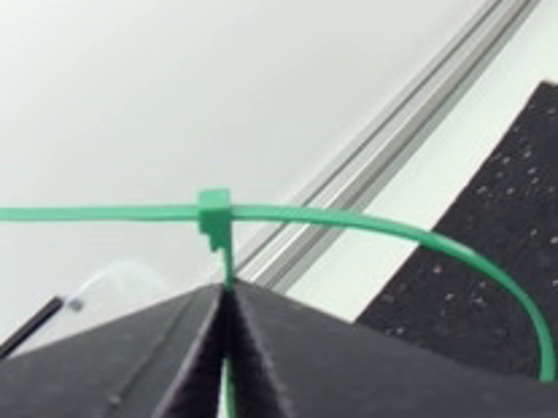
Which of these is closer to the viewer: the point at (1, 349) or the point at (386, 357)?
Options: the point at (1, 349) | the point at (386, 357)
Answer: the point at (386, 357)
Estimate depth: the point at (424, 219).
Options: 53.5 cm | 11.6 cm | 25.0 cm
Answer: 53.5 cm
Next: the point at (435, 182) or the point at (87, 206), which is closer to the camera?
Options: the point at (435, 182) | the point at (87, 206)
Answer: the point at (87, 206)
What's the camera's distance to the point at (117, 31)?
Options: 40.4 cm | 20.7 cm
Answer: 40.4 cm
